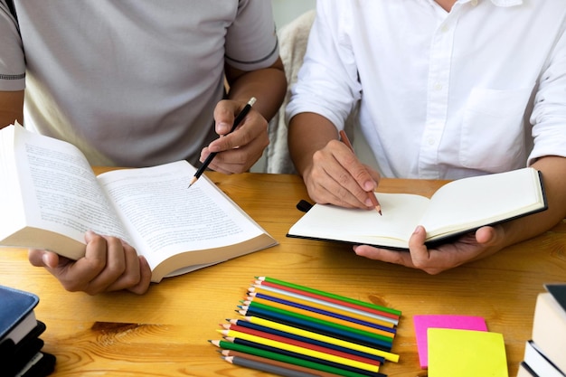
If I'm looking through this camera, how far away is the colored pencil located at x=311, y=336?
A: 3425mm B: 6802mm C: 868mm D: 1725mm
C: 868mm

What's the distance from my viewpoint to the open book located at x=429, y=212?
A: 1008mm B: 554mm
A: 1008mm

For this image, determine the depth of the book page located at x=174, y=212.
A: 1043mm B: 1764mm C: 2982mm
A: 1043mm

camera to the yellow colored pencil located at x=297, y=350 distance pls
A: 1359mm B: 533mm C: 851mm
C: 851mm

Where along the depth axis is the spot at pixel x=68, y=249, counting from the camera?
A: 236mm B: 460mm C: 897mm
C: 897mm

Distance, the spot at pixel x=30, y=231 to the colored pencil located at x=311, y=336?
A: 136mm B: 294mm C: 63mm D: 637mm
B: 294mm

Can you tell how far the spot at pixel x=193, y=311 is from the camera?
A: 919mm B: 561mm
A: 919mm

